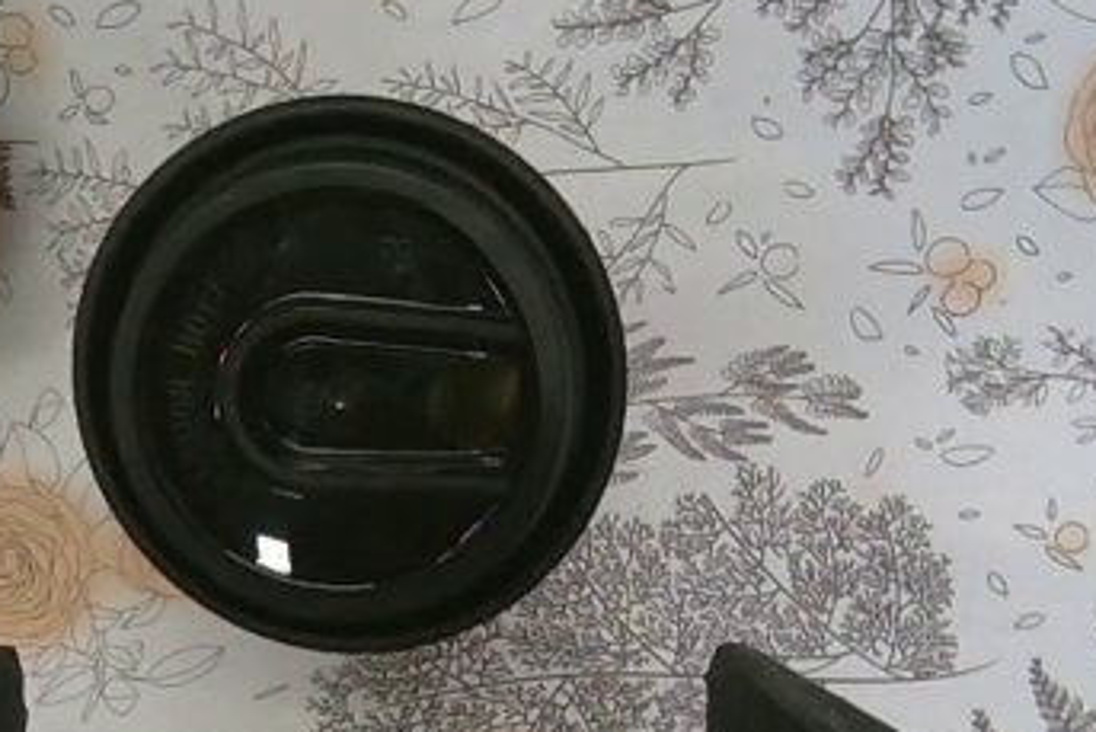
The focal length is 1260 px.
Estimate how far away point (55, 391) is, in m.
0.298
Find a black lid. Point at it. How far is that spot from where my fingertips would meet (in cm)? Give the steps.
Where the fingertips would meet: at (360, 674), depth ≈ 14.9 cm
Black lid: at (353, 346), depth ≈ 18.8 cm
Forward = object depth - fingertip depth = 18.8 - 14.9 = 3.9 cm
Right of the fingertips ≈ -0.1 cm
Down from the fingertips ≈ -4.4 cm
Total distance = √(forward² + right² + down²) = √(3.9² + (-0.1)² + (-4.4)²) = 5.9 cm
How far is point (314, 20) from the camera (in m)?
0.277
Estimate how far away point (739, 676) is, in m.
0.136
